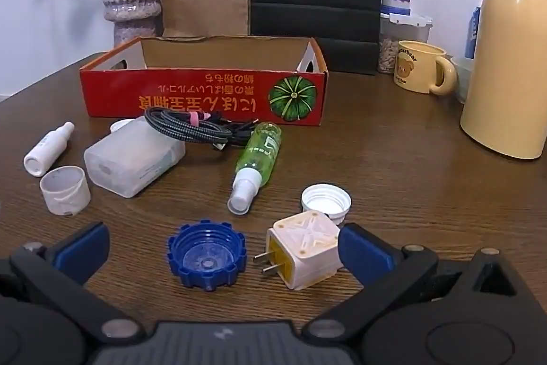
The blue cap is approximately 0.05 meters in width.
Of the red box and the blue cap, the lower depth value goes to the blue cap.
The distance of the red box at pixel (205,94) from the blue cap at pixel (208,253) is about 0.24 meters.
